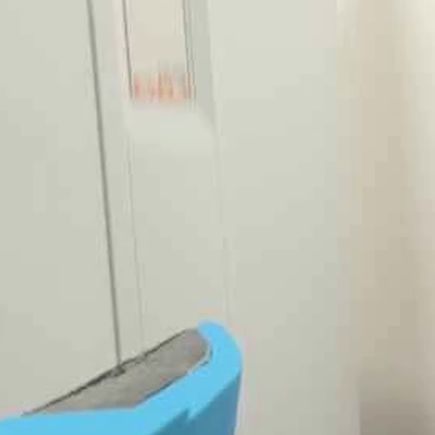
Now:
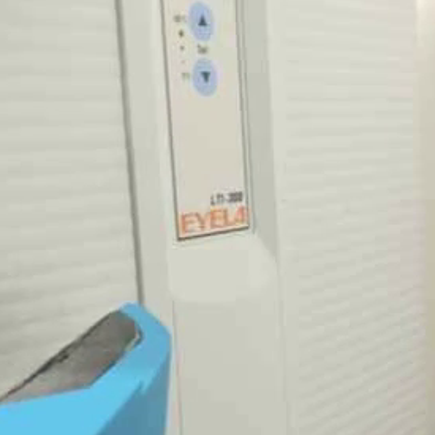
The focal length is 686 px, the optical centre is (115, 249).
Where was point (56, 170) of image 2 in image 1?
[32, 26]
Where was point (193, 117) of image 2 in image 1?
[143, 4]
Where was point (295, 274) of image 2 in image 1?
[231, 147]
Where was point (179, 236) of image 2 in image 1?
[132, 98]
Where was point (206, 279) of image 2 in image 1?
[155, 137]
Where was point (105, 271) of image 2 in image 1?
[71, 114]
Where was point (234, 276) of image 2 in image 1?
[179, 139]
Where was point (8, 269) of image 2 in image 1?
out of view
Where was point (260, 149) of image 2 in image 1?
[199, 39]
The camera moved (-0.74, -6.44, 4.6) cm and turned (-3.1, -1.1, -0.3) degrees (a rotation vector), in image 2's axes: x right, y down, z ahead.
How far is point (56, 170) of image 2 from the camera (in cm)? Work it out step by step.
Match in image 1: (32, 26)
Lens distortion: small
With the camera's turn undone = (32, 26) rotated by (3.1, 1.1, 0.3) degrees = (45, -16)
Disparity in y = -16 - 170 = -186 px
Pixels from centre = -16 - 249 = -265 px
Depth = (focal length · move down - pixels from centre · move ahead) / disparity = (686 · (-6.44) - (-265) · 4.6) / (-186) = (-4417.84 - (-1219)) / (-186) = -3198.84 / (-186) = 17.2 cm
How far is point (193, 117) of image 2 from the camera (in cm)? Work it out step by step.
Match in image 1: (143, 4)
Lens distortion: small
With the camera's turn undone = (143, 4) rotated by (3.1, 1.1, 0.3) degrees = (158, -39)
Disparity in y = -39 - 117 = -156 px
Pixels from centre = -39 - 249 = -288 px
Depth = (focal length · move down - pixels from centre · move ahead) / disparity = (686 · (-6.44) - (-288) · 4.6) / (-156) = (-4417.84 - (-1324.8)) / (-156) = -3093.04 / (-156) = 19.8 cm
